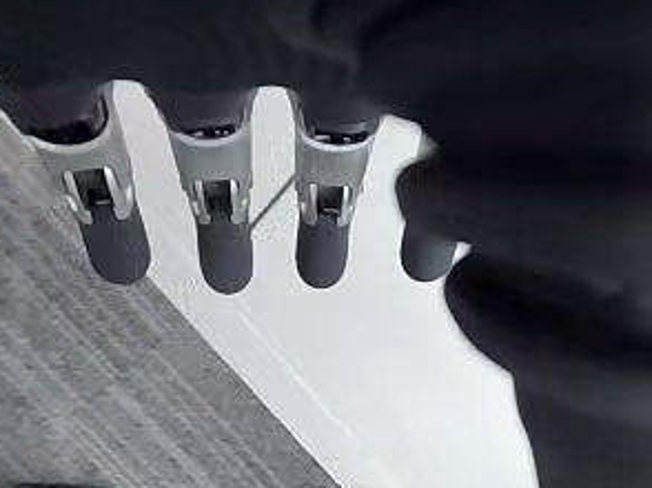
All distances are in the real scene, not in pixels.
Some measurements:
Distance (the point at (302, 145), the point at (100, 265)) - 6 cm
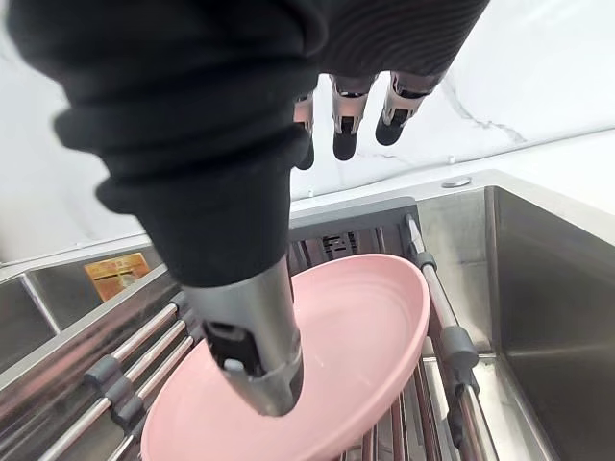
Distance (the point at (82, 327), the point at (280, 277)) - 22 cm
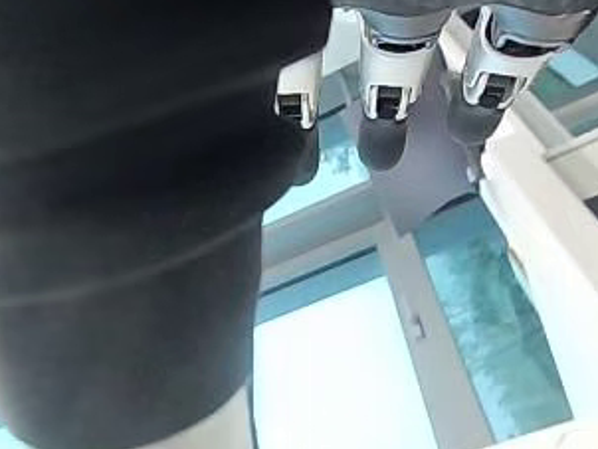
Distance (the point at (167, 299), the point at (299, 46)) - 3 cm
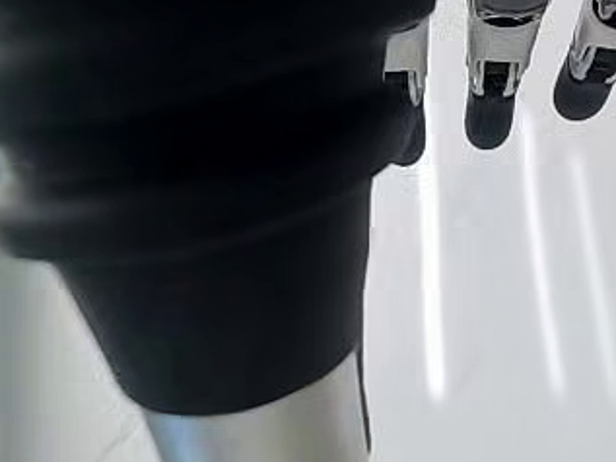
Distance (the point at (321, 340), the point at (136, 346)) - 2 cm
